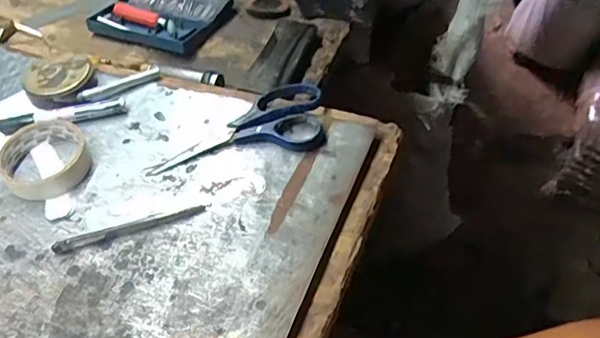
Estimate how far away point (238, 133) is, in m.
0.488
